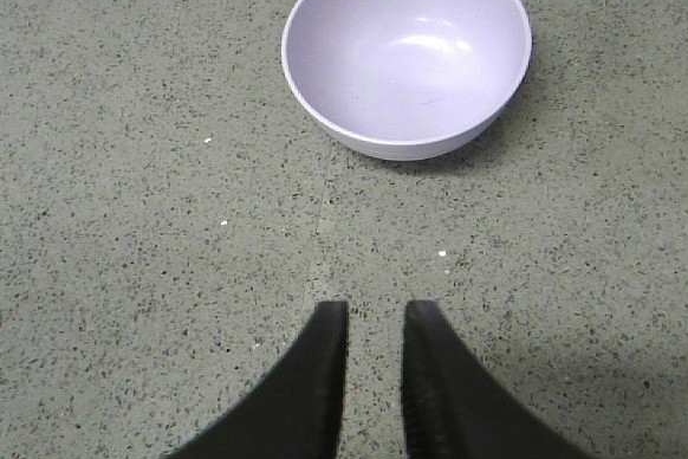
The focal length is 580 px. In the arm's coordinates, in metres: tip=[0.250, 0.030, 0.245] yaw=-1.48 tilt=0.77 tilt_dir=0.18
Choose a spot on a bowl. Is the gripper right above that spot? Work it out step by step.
Bowl: pixel (406, 44)
Where the gripper would land: (397, 403)
Offset right in the picture: about 0.007 m
Offset up in the picture: about 0.210 m
Picture right, in the arm's axes = (cos(yaw), sin(yaw)) = (cos(-1.48), sin(-1.48)) = (0.091, -0.996)
Picture up, in the arm's axes = (-sin(yaw), cos(yaw)) = (0.996, 0.091)
Move = offset right * picture right + offset up * picture up = 0.007 * (0.091, -0.996) + 0.210 * (0.996, 0.091) = (0.210, 0.012) m
New position = tip + move = (0.250, 0.030) + (0.210, 0.012) = (0.460, 0.042) m
Length of the move = sqrt(0.210^2 + 0.012^2) = 0.210 m
Lined up (within 0.02 m)? 0.210 >= 0.02, so no
